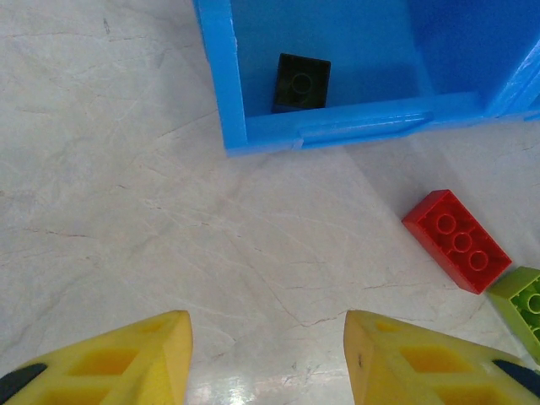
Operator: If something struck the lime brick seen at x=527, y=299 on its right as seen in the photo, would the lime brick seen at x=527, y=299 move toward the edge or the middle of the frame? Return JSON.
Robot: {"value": "the middle"}
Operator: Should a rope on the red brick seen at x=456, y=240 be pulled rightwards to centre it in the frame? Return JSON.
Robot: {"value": "no"}
